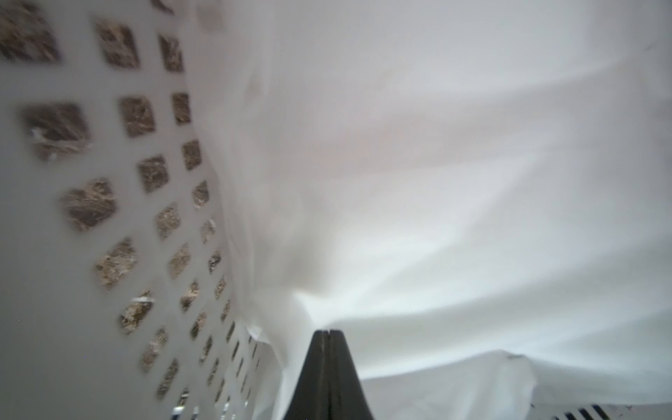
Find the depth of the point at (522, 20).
It's 7.9 cm away.
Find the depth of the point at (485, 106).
It's 8.9 cm away.
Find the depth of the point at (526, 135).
It's 9.5 cm away.
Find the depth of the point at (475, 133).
It's 9.3 cm away.
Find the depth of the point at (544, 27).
It's 8.0 cm away.
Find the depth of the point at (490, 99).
It's 8.8 cm away.
